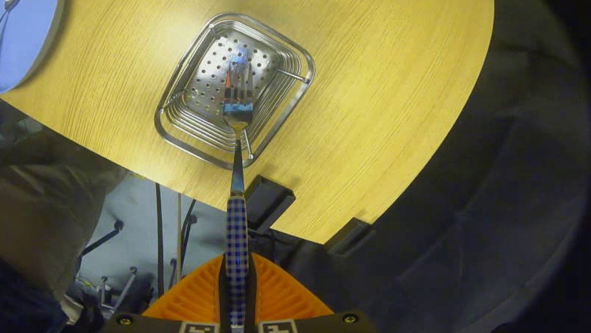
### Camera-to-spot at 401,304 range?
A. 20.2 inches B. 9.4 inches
A

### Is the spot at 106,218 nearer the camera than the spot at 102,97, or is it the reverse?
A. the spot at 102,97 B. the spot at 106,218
A

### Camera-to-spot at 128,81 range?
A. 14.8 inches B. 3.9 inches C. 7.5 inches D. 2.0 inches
C

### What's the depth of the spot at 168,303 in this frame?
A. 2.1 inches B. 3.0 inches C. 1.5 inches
B

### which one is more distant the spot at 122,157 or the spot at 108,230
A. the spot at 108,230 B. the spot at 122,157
A

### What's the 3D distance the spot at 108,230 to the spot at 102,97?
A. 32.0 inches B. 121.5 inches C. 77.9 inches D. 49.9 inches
D

